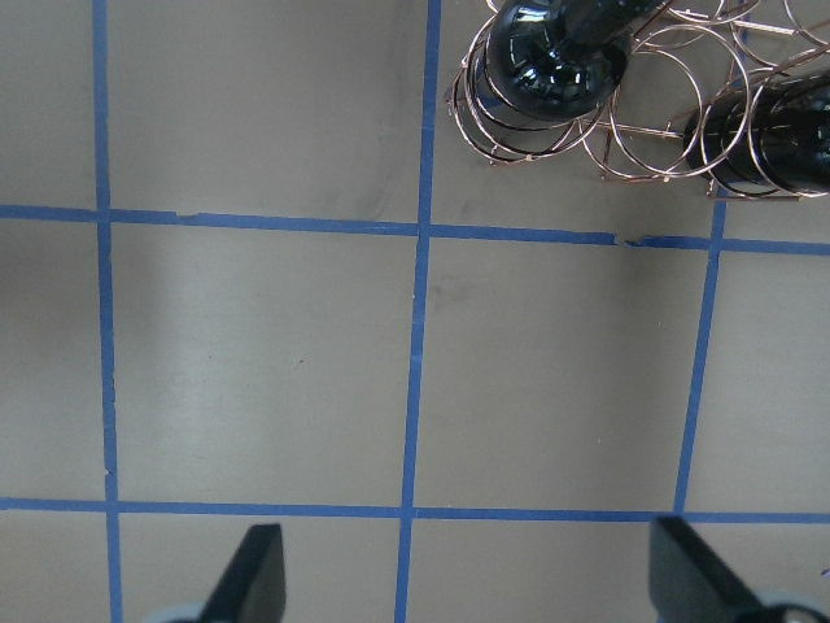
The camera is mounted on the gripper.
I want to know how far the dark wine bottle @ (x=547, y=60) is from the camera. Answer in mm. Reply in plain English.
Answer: The scene depth at the dark wine bottle @ (x=547, y=60) is 280 mm.
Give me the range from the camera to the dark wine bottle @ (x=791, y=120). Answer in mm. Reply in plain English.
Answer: Looking through the camera, the dark wine bottle @ (x=791, y=120) is about 334 mm away.
